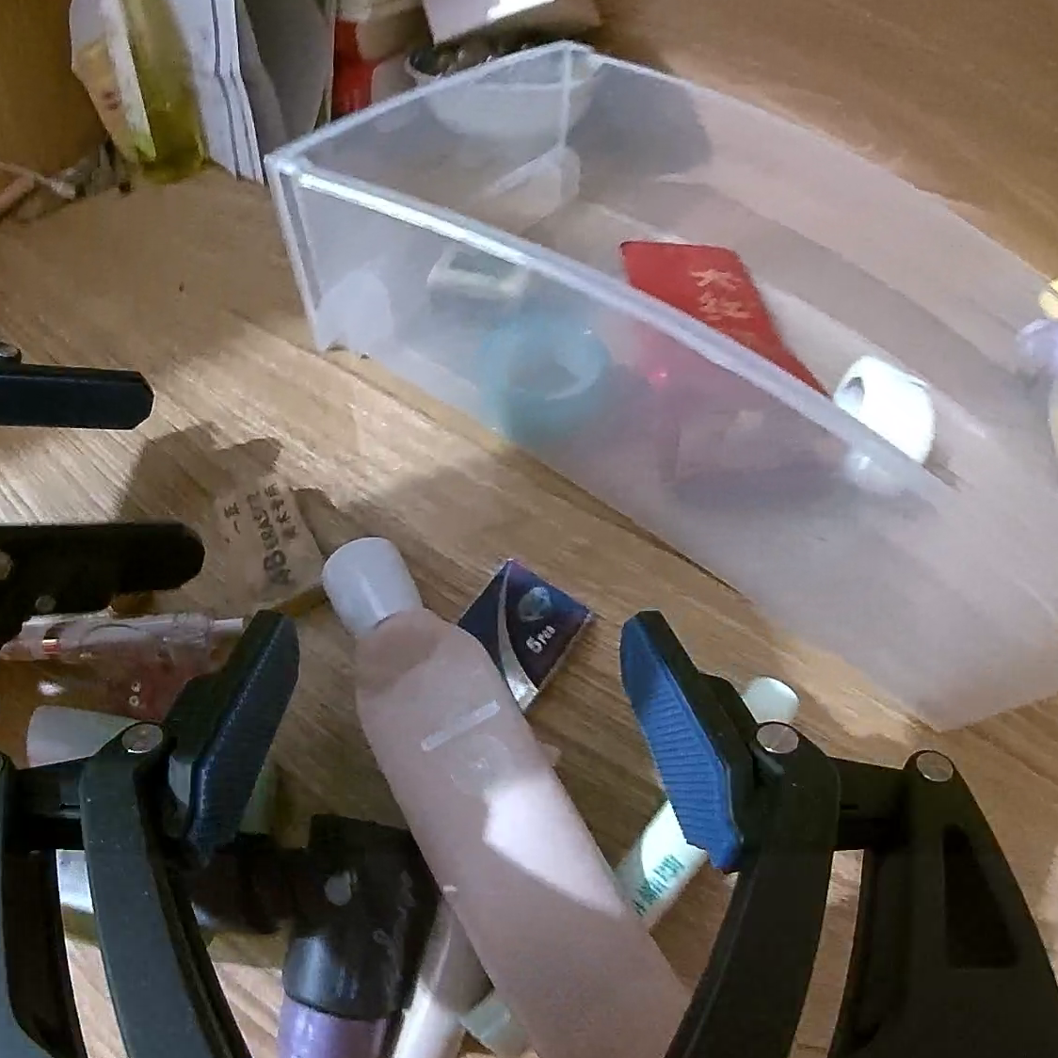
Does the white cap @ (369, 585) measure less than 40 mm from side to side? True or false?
true

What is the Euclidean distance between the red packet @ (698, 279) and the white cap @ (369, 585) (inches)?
6.9 in

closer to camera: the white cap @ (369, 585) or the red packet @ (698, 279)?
the white cap

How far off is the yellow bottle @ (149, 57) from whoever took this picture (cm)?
23.1 cm

